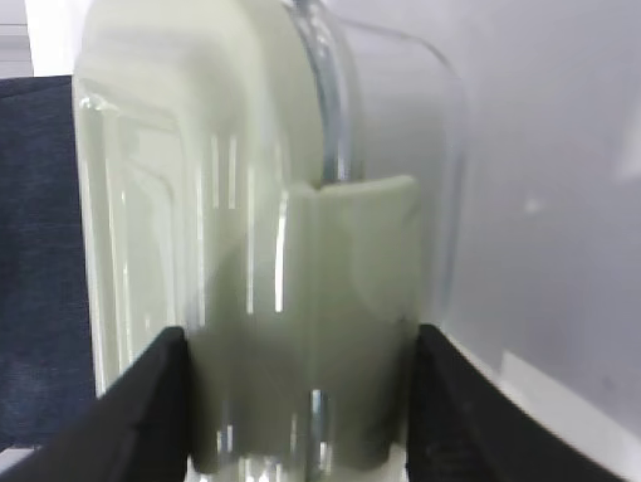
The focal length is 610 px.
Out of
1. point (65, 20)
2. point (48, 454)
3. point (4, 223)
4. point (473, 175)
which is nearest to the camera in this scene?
point (48, 454)

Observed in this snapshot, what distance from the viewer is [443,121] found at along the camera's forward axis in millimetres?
136

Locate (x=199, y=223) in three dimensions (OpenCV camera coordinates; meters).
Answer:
(-0.019, -0.003, 0.095)

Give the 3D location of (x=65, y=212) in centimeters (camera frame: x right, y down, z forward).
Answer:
(-15.2, -1.7, 36.5)

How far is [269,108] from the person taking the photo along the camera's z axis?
3.32 inches

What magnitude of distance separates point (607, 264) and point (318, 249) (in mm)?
52

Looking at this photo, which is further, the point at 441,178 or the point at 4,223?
the point at 4,223

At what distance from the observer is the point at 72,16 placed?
51.6cm

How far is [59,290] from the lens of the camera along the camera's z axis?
36.2 centimetres

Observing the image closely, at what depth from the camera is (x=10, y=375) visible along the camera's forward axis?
1.158ft

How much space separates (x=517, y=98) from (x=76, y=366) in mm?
328

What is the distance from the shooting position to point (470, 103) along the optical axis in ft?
0.42

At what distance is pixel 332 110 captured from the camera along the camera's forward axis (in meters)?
0.09

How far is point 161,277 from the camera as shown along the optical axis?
12.2 centimetres

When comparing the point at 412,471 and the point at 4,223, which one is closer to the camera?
the point at 412,471

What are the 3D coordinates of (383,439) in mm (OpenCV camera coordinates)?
(10, 32, 101)

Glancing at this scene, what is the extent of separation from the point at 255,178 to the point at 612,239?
60 millimetres

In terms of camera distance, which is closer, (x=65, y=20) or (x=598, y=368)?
(x=598, y=368)

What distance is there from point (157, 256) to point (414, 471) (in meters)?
0.06

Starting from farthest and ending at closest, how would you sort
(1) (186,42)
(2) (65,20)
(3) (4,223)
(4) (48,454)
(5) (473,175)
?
(2) (65,20) > (3) (4,223) > (5) (473,175) > (1) (186,42) > (4) (48,454)

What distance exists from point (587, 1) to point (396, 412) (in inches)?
2.91

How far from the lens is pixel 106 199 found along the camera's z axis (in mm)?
141

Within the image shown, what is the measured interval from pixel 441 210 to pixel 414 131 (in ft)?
0.06
